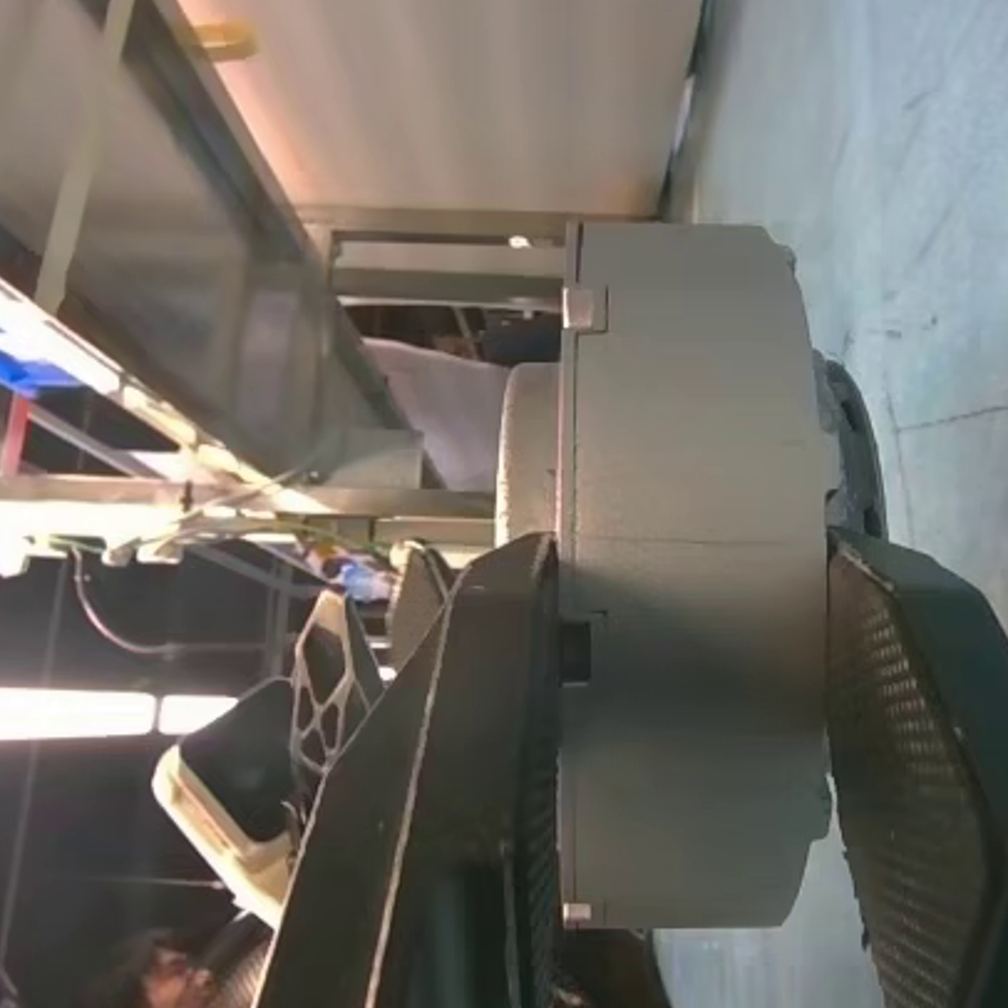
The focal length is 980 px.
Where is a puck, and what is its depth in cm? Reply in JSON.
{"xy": [686, 400], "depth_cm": 9.6}
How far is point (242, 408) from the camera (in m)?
0.87
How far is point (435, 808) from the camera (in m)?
0.06
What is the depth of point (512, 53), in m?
0.83
